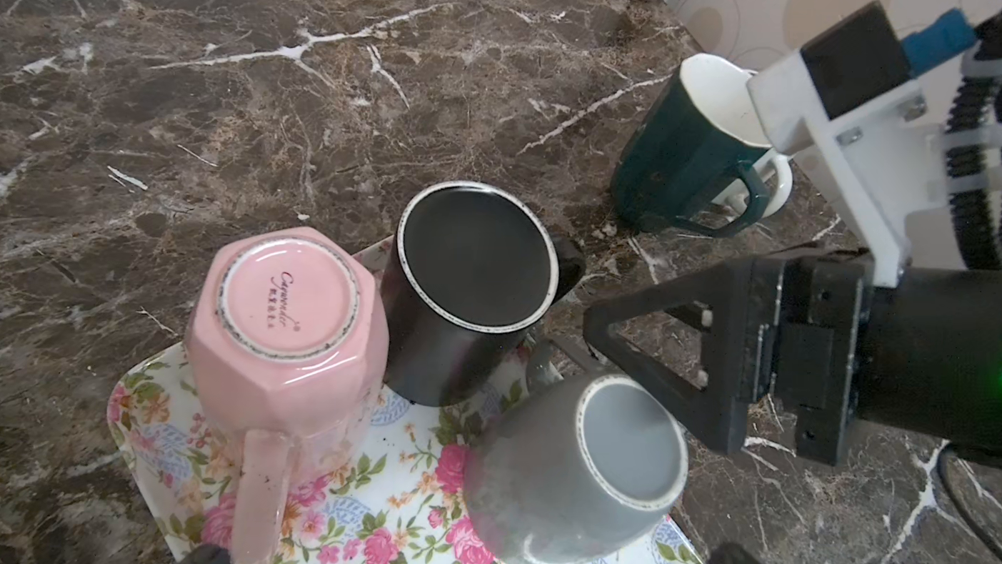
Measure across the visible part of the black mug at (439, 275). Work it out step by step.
Actual size ≈ 7.1 cm
Edges: (395, 234), (515, 346)
Size in the image = √((515 - 395)² + (346 - 234)²) = 164 px
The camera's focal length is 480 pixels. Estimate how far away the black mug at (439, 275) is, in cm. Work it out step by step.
Distance = focal length × actual size / size in the image = 480 × 7.1 / 164 = 20.8 cm
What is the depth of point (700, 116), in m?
0.318
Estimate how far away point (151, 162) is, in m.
0.304
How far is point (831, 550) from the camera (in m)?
0.328
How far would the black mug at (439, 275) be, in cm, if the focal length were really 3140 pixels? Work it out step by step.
Distance = focal length × actual size / size in the image = 3140 × 7.1 / 164 = 135.9 cm
